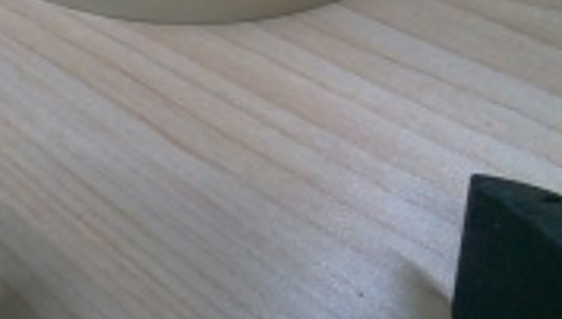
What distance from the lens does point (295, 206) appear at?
0.12m

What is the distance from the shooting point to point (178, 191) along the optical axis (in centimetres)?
11.3

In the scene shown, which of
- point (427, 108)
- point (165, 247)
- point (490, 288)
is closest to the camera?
point (490, 288)

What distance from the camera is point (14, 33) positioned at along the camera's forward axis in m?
0.12

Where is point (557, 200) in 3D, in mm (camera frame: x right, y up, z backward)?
(31, -5, -86)

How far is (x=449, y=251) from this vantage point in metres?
0.12

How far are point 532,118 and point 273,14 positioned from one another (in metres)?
0.05

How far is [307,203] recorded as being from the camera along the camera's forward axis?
4.53 inches

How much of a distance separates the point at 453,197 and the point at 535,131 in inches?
0.85

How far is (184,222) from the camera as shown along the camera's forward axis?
110mm

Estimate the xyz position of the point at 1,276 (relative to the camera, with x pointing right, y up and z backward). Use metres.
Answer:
(-0.043, -0.018, -0.100)

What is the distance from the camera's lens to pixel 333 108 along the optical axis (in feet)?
0.41

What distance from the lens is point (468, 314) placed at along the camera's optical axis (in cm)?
9.7

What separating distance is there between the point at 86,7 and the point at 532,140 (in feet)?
0.28

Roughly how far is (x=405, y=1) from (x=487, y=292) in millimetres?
72

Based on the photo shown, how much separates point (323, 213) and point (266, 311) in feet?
0.06

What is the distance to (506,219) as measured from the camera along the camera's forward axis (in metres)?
0.08

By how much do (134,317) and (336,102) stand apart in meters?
0.05

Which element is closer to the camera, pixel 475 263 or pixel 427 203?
pixel 475 263

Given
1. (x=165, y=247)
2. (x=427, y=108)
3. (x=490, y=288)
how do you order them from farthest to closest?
1. (x=427, y=108)
2. (x=165, y=247)
3. (x=490, y=288)

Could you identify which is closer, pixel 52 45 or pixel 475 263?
pixel 475 263

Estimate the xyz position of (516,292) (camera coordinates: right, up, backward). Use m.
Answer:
(0.026, -0.015, -0.082)

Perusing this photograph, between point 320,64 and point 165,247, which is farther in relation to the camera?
point 320,64
